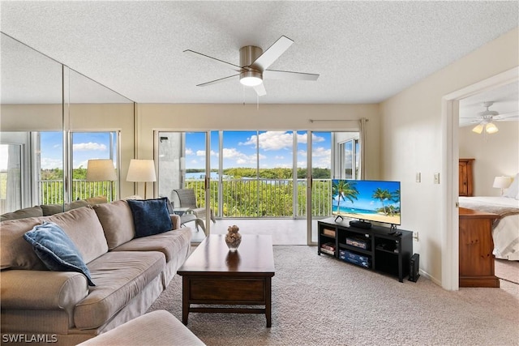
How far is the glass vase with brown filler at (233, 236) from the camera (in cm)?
249.4
